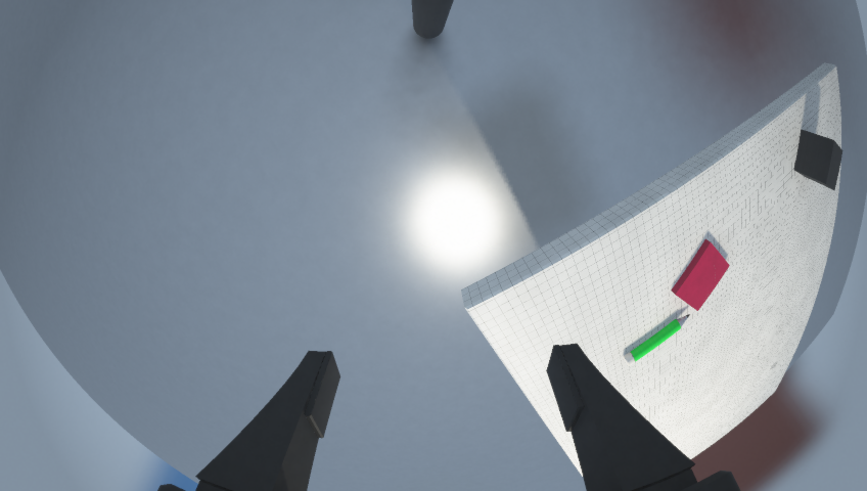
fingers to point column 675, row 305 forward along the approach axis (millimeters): 145
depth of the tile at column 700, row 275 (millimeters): 248
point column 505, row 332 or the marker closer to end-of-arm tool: point column 505, row 332
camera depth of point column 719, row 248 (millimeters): 245
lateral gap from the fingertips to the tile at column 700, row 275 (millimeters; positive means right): 277
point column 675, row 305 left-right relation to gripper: right
